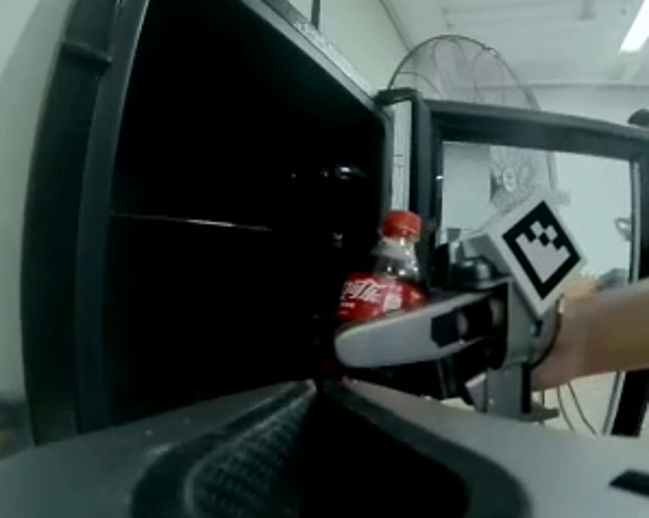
Q: Please give distance of the surface at (x=506, y=375) from the surface at (x=506, y=270).
A: 2.8 inches
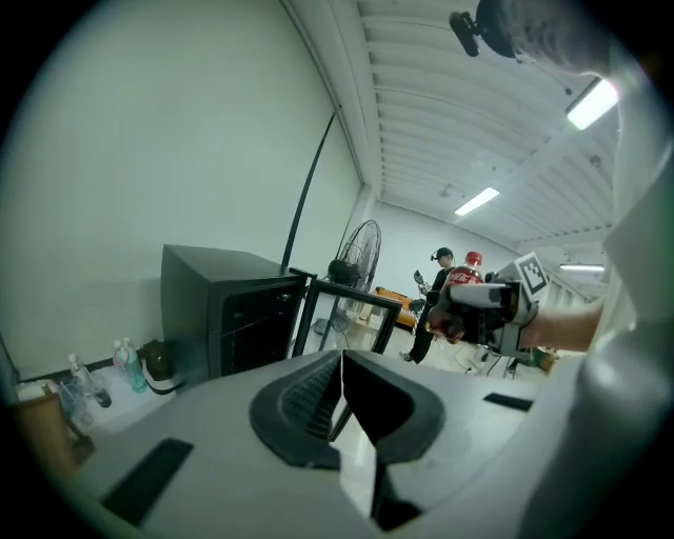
Q: Please give distance of the surface at (x=229, y=261) from the surface at (x=344, y=196).
A: 93.8 inches
